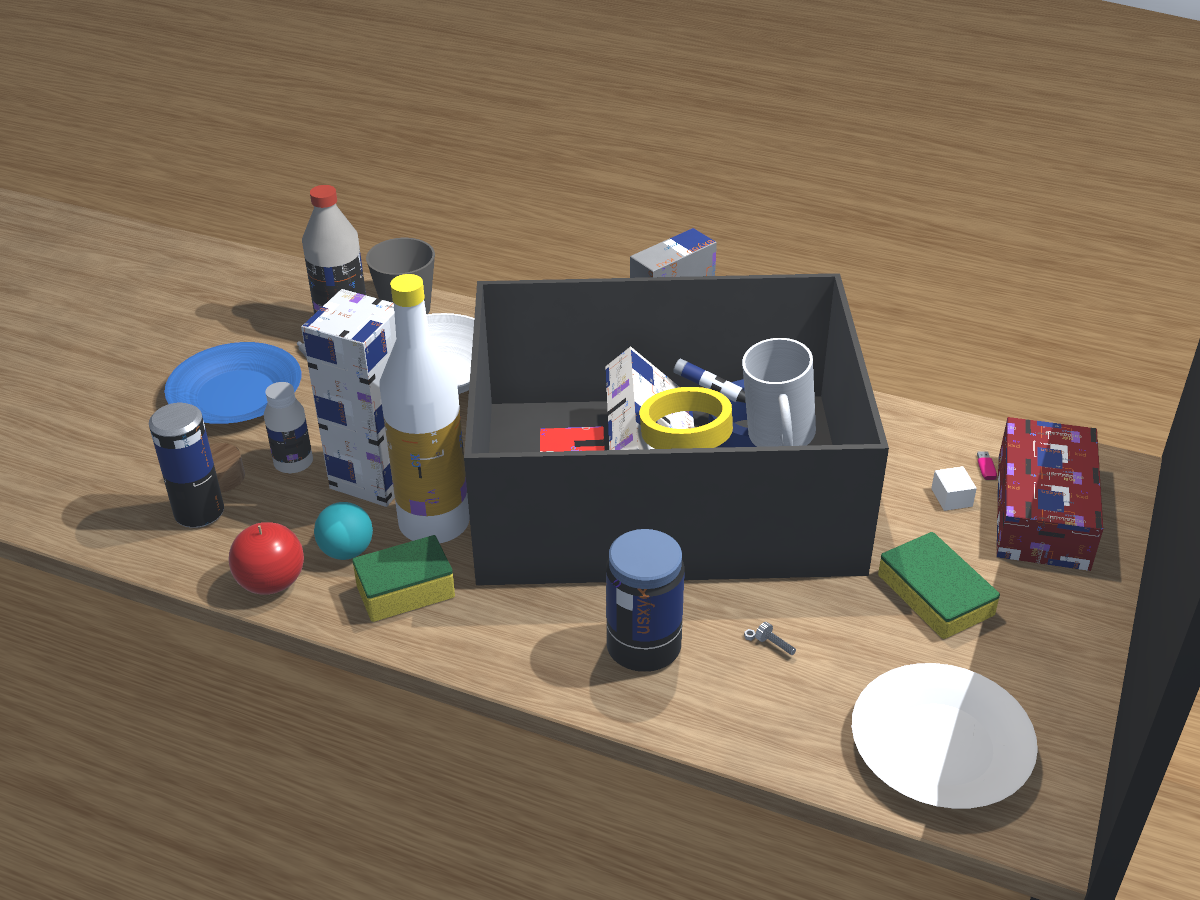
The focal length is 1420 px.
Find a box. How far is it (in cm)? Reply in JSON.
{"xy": [1049, 494], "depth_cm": 145.1}
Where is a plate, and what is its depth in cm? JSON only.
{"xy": [944, 735], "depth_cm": 128.6}
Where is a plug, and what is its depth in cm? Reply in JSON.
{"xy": [986, 466], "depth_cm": 156.5}
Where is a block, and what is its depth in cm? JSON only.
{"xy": [953, 488], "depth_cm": 150.6}
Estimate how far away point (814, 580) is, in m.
1.44
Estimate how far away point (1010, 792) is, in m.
1.22
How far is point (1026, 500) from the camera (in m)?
1.44
